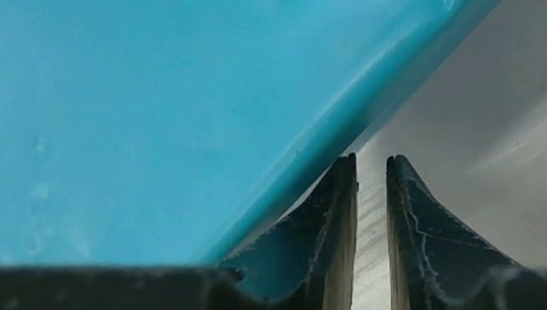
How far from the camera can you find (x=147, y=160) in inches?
4.92

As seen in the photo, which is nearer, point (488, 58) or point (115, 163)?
point (115, 163)

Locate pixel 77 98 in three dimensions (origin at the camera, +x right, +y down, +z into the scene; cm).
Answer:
(-4.0, -1.2, 12.9)

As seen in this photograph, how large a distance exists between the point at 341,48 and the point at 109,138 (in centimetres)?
5.4

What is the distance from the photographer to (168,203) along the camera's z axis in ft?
0.41

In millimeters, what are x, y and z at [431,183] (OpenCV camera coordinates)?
(46, 8, 162)

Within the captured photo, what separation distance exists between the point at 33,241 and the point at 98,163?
0.96 inches

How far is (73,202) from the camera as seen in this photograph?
5.22 inches

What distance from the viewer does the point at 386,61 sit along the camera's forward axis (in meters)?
0.10

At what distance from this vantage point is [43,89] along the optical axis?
0.13 meters

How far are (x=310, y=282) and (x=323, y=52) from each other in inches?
1.94

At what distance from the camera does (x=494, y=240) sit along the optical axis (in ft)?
0.52

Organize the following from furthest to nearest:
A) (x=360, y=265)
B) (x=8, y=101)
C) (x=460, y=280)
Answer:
(x=360, y=265) > (x=8, y=101) > (x=460, y=280)

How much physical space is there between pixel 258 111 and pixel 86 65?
0.130ft

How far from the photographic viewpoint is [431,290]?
0.06 m

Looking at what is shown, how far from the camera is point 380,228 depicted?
0.561 feet

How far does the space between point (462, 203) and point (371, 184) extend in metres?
0.03

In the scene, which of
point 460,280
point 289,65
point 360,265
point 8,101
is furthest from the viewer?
point 360,265

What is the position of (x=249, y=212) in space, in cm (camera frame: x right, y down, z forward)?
(-0.4, 1.1, 12.0)

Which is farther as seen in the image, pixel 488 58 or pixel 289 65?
pixel 488 58

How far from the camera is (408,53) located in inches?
4.04

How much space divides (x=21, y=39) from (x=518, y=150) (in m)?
0.12

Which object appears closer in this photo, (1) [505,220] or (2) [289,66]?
(2) [289,66]
